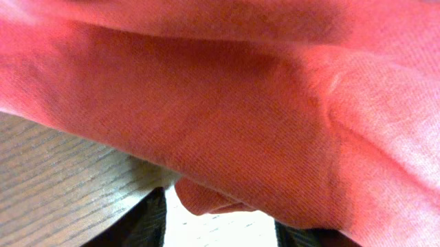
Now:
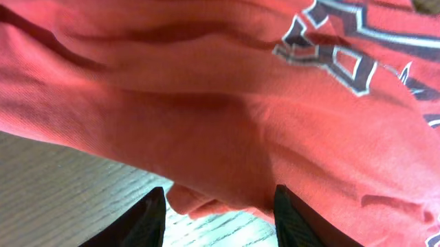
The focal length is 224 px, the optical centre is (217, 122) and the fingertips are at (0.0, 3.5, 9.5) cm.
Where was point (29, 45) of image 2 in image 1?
out of view
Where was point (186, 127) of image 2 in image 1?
[210, 96]
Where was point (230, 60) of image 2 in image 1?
out of view
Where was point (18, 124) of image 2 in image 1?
out of view
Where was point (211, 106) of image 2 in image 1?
[249, 68]
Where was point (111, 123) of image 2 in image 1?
[94, 86]
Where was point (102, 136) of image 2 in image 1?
[77, 104]
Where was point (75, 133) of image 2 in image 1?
[35, 98]
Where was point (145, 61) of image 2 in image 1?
out of view
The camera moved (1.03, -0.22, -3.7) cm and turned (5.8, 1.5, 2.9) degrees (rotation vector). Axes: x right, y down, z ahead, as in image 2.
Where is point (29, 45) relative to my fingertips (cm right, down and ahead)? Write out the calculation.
In image 1: out of view, so can't triangulate
Depth by eye ~ 10.3 cm
Right of the camera ~ -8.8 cm
Down from the camera ~ -3.6 cm
Offset = (right, down, depth) - fingertips = (-8.8, -3.6, 10.3) - (0.0, 3.5, 9.5) = (-8.8, -7.1, 0.8) cm
Is that point where the fingertips would close? no
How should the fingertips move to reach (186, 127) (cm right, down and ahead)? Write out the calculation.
In image 1: (210, 96)
Lens distortion: small
With the camera's turn undone = (210, 96) rotated by (-5.8, -1.5, -2.9) degrees = (203, 119)
Shift in x = 203 - 186 = 17 px
Pixels from centre = 203 - 217 = -14 px
Depth = (focal length * move right - pixels from centre * move ahead) / shift = (224 * 1.03 - (-14) * (-3.7)) / 17 = (230.72 - 51.8) / 17 = 178.92 / 17 = 10.5 cm
Right of the camera = (x - centre x) * depth / focal length = (186 - 217) * 10.5 / 224 = -1.5 cm
Down from the camera = (y - centre y) * depth / focal length = (127 - 122) * 10.5 / 224 = 0.2 cm
Offset = (right, down, depth) - fingertips = (-1.5, 0.2, 10.5) - (0.0, 3.5, 9.5) = (-1.5, -3.3, 1.0) cm
Is that point where the fingertips would close? no
